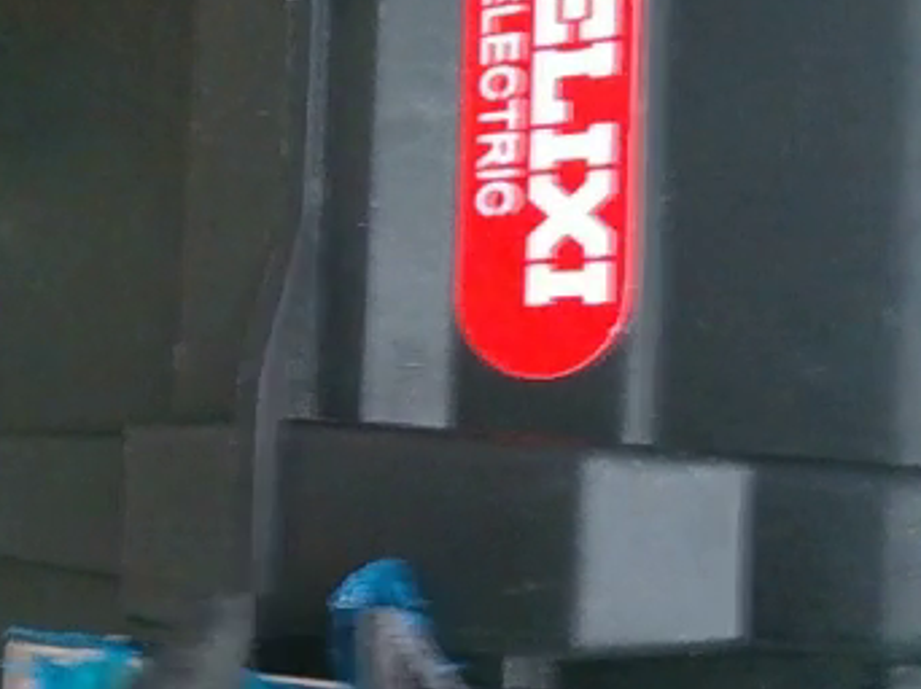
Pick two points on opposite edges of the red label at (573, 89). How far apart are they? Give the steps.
Physical size ~ 2.6 cm
Endpoints: (464, 88), (639, 91)
Size in the image = sqrt((639 - 464)**2 + (91 - 88)**2) = 175 px
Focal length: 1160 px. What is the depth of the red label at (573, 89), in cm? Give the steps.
Depth = focal length * physical size / size in the image = 1160 * 2.6 / 175 = 17.2 cm
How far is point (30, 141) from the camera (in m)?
0.231
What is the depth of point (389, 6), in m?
0.171
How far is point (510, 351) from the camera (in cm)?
17.1
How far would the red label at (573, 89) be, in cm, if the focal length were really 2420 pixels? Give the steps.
Depth = focal length * physical size / size in the image = 2420 * 2.6 / 175 = 36.0 cm
